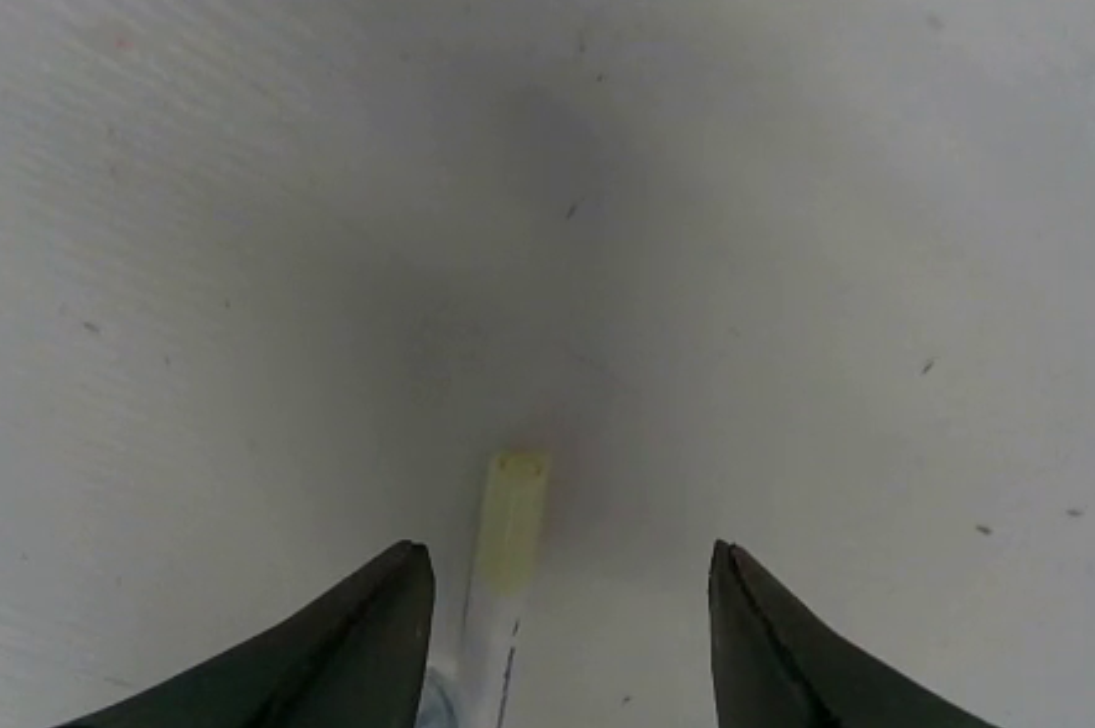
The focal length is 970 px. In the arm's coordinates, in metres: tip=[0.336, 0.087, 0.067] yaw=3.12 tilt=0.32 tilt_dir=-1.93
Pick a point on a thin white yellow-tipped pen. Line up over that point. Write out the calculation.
Thin white yellow-tipped pen: pixel (501, 588)
Where the gripper would land: (549, 381)
Offset right in the image ≈ -0.013 m
Offset up in the image ≈ -0.054 m
Image right, in the arm's axes = (cos(yaw), sin(yaw)) = (cos(3.12), sin(3.12)) = (-1.000, 0.022)
Image up, in the arm's axes = (-sin(yaw), cos(yaw)) = (-0.022, -1.000)
Move = offset right × image right + offset up × image up = -0.013 × (-1.000, 0.022) + (-0.054) × (-0.022, -1.000) = (0.014, 0.054) m
Goal = tip + move = (0.336, 0.087) + (0.014, 0.054) = (0.350, 0.141) m
Length of the move = √(0.014² + 0.054²) = 0.056 m
Lined up to begin with (within 0.02 m)? 0.056 ≥ 0.02, so no
